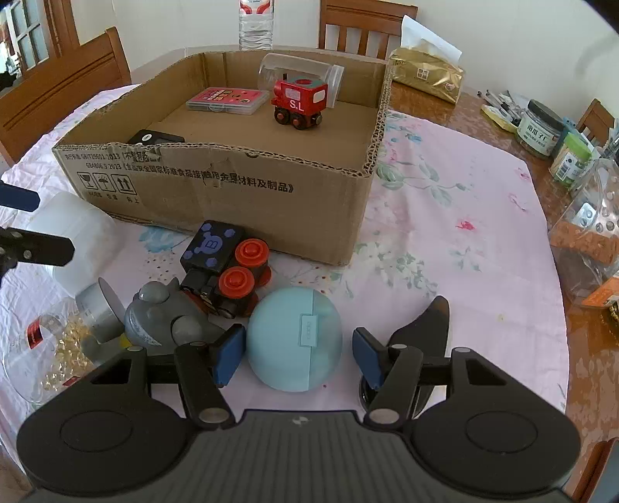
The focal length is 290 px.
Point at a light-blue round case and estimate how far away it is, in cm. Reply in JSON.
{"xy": [294, 339], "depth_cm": 12.7}
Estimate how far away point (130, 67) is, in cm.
123.5
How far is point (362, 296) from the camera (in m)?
0.179
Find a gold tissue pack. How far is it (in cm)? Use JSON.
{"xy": [425, 74], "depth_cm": 36.4}
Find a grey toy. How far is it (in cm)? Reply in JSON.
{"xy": [166, 317], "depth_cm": 12.8}
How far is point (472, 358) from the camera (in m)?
0.078
